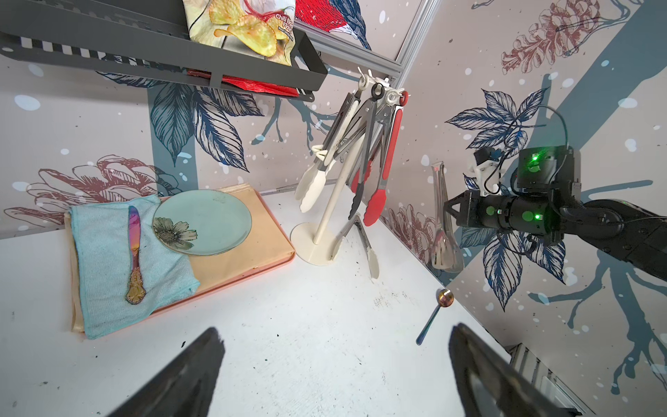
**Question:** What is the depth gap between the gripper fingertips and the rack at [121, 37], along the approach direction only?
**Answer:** roughly 0.238 meters

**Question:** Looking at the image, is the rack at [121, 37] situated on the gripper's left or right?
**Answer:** left

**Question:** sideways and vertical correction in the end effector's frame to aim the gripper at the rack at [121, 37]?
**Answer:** 0.226 meters left and 0.124 meters up

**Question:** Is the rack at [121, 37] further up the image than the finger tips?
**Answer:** yes

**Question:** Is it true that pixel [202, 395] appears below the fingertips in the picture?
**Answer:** yes

